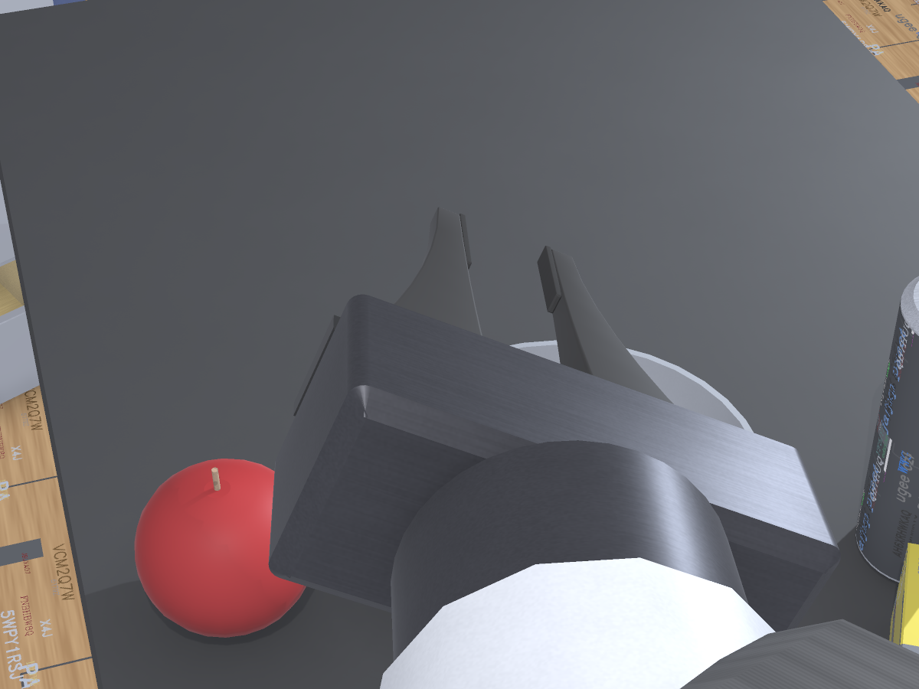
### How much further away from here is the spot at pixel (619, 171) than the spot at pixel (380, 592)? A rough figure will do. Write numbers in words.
Twenty-five inches

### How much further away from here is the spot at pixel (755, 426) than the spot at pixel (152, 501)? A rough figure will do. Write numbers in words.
Four inches

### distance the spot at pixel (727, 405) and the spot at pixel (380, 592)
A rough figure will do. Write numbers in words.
Eighteen inches

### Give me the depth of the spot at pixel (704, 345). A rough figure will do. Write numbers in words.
Thirty-three inches

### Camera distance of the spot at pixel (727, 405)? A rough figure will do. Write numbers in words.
Thirty inches

